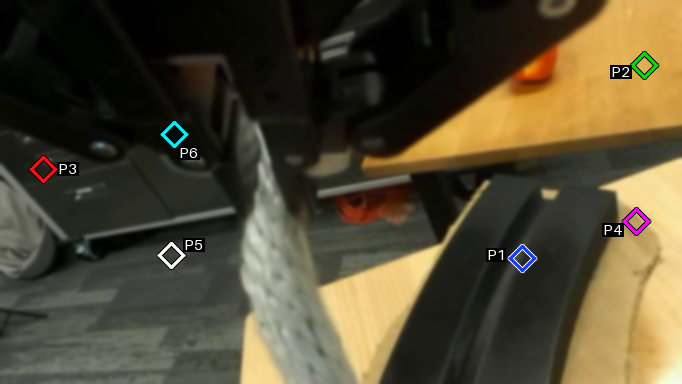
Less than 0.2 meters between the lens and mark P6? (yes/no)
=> Yes.
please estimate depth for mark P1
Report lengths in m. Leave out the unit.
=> 0.237
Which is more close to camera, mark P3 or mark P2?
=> mark P2
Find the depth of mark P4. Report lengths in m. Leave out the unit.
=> 0.252
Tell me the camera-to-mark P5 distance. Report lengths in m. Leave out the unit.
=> 2.085
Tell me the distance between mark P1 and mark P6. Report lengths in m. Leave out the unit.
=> 0.175
